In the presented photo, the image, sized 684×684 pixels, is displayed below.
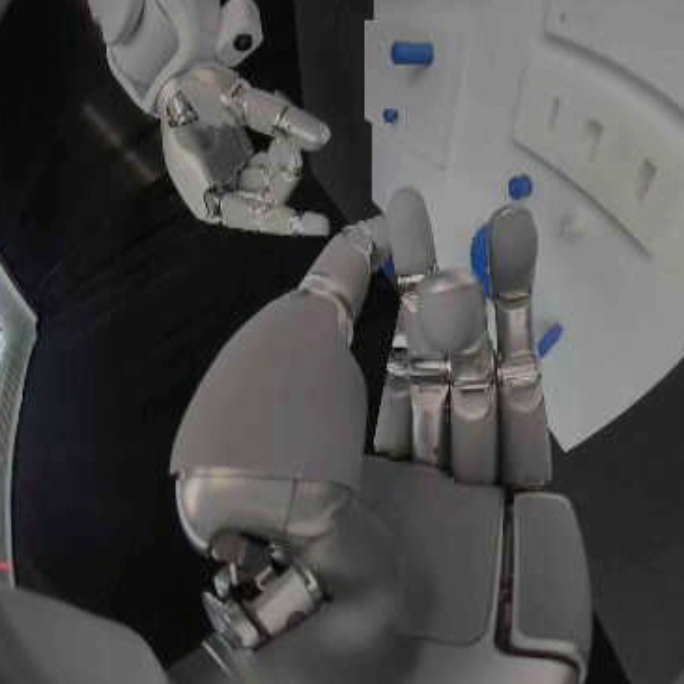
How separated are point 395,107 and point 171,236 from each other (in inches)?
48.83

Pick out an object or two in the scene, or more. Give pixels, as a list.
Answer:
- dark table (124, 350)

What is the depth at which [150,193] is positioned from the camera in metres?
1.242

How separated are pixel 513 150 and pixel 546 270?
0.251 feet

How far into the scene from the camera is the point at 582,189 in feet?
0.310

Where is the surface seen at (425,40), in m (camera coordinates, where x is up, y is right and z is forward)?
(0.209, 0.067, 0.147)

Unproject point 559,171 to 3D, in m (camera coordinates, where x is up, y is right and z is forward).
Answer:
(0.084, 0.135, 0.105)

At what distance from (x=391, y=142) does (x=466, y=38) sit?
0.485 ft

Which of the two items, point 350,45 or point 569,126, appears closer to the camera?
point 569,126

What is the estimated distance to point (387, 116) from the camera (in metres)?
0.223

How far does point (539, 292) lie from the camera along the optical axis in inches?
6.30

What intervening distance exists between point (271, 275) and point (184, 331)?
1.117 ft

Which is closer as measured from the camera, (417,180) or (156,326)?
(417,180)

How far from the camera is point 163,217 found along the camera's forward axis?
1143 mm

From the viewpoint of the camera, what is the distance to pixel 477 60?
0.392ft

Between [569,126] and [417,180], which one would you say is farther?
[417,180]

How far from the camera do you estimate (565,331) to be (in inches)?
5.82

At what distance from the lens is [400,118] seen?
0.733 ft
